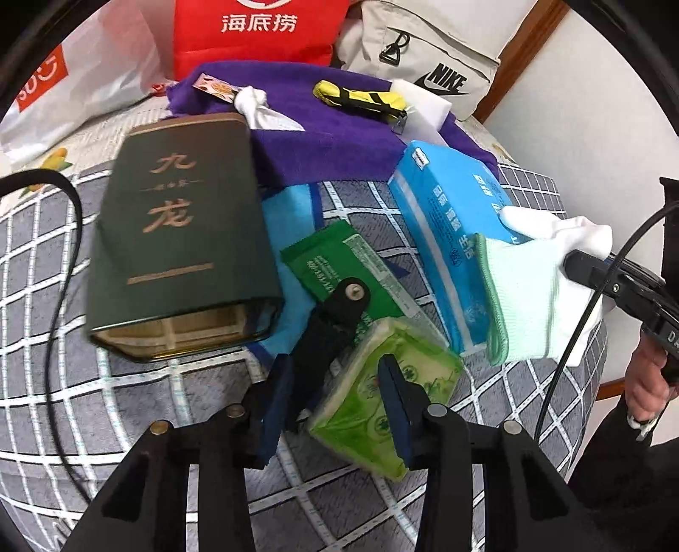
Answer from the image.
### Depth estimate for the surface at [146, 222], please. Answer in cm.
I'd estimate 7.7 centimetres.

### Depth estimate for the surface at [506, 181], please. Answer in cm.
I'd estimate 30.3 centimetres.

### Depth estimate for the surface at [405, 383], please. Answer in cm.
I'd estimate 9.2 centimetres.

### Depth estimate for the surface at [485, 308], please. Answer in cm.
I'd estimate 13.3 centimetres.

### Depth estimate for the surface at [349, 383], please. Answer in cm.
I'd estimate 11.4 centimetres.

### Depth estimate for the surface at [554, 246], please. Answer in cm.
I'd estimate 11.3 centimetres.

